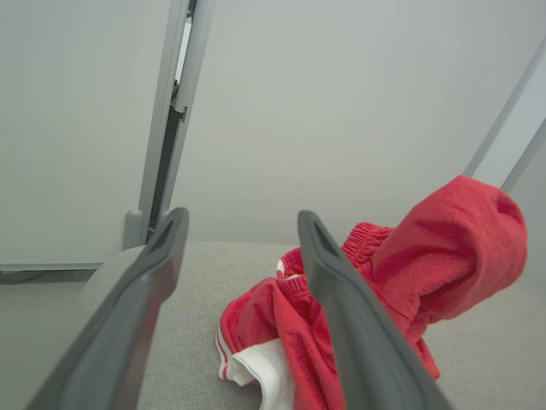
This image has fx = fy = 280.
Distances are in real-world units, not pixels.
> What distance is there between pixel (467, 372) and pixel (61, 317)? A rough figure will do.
about 75 centimeters
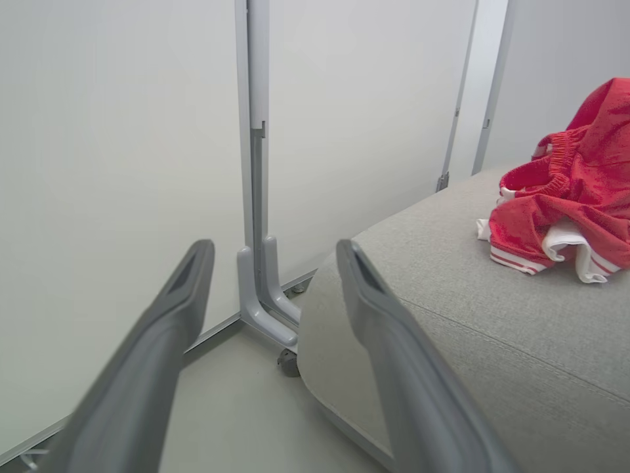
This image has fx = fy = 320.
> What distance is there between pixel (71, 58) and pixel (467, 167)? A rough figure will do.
about 148 centimeters
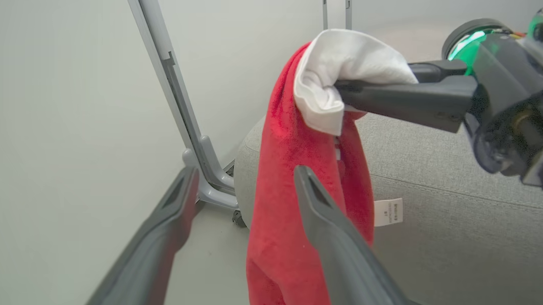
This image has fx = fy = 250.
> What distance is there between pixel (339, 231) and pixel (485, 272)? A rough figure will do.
about 37 centimeters
